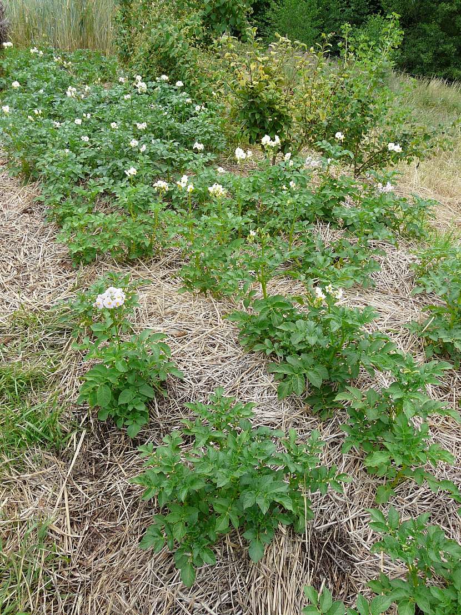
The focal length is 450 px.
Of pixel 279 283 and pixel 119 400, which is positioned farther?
pixel 279 283

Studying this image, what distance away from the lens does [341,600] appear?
1.57m

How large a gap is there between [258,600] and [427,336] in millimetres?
1515

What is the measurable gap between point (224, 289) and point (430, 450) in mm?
1323

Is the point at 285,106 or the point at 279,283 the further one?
the point at 285,106

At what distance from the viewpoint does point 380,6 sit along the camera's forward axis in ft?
33.6

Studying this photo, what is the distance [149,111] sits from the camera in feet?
12.9

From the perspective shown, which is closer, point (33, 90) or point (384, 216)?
point (384, 216)

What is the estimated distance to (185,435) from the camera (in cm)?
199

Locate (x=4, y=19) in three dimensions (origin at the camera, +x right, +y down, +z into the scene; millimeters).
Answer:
(-3354, -4264, 6617)

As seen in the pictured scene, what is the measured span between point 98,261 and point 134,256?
0.26 metres

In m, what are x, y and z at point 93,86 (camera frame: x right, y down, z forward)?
(-1.53, -2.46, 4.98)

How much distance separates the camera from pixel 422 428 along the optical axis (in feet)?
5.74

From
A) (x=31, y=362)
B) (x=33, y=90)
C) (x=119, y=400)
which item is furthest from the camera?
(x=33, y=90)

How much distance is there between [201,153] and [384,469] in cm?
271

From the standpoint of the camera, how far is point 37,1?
709 centimetres

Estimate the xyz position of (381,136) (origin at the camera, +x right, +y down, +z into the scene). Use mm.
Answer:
(1310, -1481, 3865)

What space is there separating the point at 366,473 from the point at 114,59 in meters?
6.15

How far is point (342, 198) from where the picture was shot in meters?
3.16

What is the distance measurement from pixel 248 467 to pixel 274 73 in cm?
354

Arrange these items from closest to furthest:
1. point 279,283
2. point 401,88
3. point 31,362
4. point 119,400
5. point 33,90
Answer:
point 119,400 → point 31,362 → point 279,283 → point 33,90 → point 401,88

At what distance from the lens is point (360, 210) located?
2.94m

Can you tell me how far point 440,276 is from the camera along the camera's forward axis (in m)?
2.58
